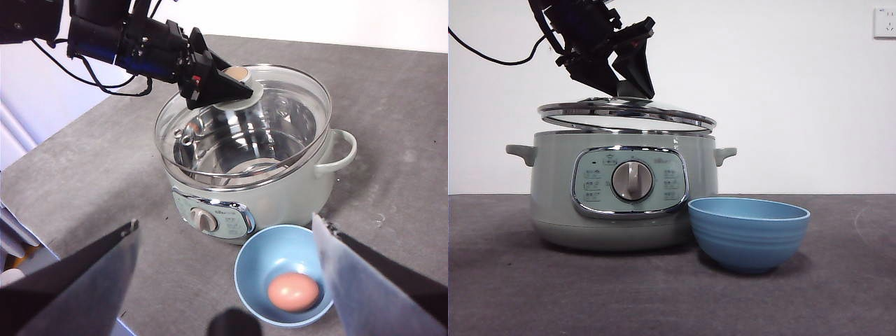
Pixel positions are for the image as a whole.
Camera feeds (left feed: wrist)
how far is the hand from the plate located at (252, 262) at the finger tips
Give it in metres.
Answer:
Distance from the claw tips to the plate located at (252, 262) is estimated at 0.285 metres.
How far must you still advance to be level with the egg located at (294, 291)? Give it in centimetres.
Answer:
The axial distance from the jaws to the egg located at (294, 291) is 16.8 centimetres.
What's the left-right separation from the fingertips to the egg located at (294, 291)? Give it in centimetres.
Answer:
With respect to the gripper tips, the lateral displacement of the egg located at (294, 291) is 7.4 centimetres right.
